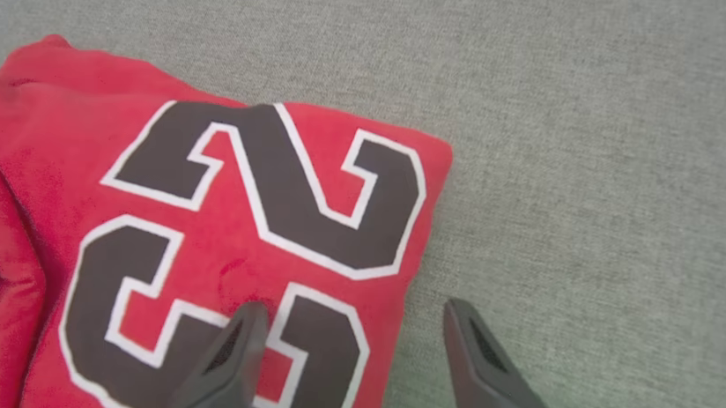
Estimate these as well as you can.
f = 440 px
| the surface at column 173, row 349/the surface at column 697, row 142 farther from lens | surface at column 697, row 142 |
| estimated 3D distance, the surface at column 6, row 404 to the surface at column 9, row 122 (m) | 0.079 |
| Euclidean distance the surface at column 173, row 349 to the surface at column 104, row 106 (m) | 0.076 |
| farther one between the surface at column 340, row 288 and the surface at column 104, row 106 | surface at column 104, row 106 |
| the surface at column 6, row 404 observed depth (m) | 0.104 |
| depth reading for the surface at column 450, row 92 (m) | 0.174 |
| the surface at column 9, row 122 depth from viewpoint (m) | 0.122 |
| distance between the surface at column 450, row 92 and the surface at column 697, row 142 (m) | 0.088 |
